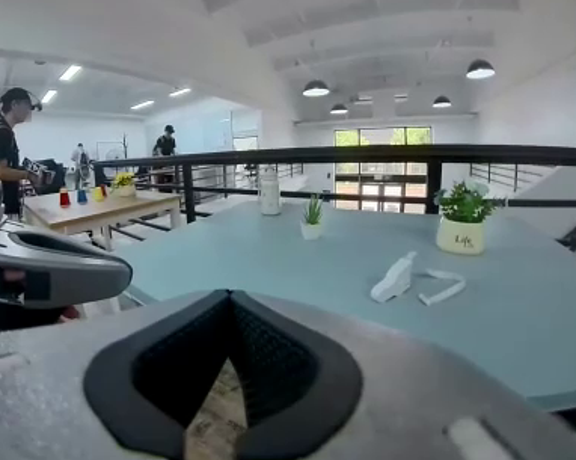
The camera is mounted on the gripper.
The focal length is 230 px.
camera depth of pixel x=38, y=89: 250.2 cm
the tape measure at x=397, y=281–pixel x=103, y=52 distance: 330.2 cm
camera range to the tape measure at x=397, y=281: 40.3 cm
closer to camera (pixel x=305, y=272 vs pixel x=428, y=151): Pixel x=305, y=272
Distance (pixel x=52, y=201, pixel x=305, y=272): 168.7 cm
Euclidean pixel x=428, y=151–pixel x=38, y=89: 681.4 cm
